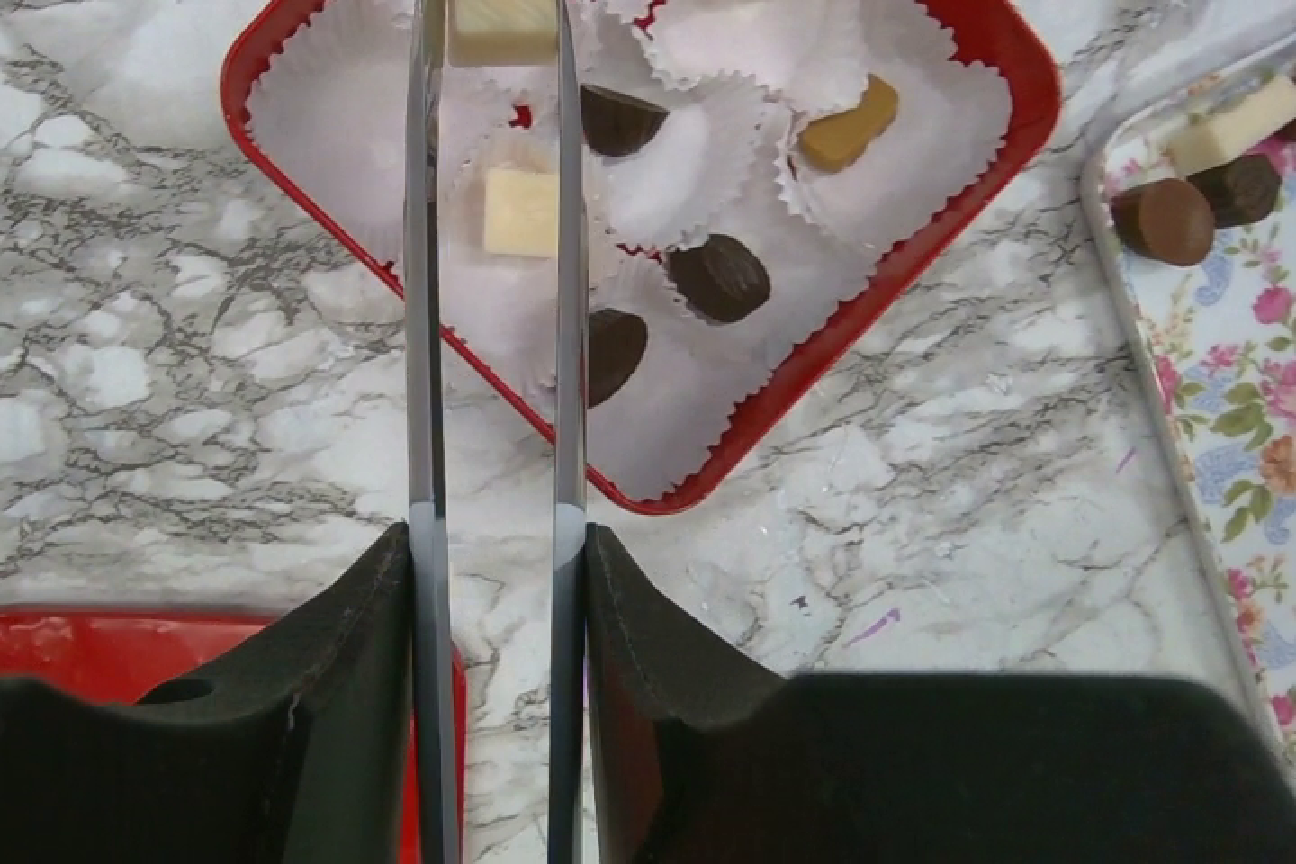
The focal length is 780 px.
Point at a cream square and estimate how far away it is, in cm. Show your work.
Position in the image: (519, 213)
Edges: (520, 170), (520, 256)
Size in the image = 256 − 170 = 86 px
Physical size ≈ 2.8 cm
Depth = focal length × physical size ÷ size in the image = 780 × 2.8 ÷ 86 = 25.4 cm
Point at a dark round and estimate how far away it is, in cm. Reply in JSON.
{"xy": [719, 276], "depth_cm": 26.2}
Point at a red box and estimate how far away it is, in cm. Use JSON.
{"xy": [823, 346], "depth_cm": 24.4}
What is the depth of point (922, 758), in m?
0.032
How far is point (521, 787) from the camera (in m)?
0.305
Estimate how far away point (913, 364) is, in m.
0.296
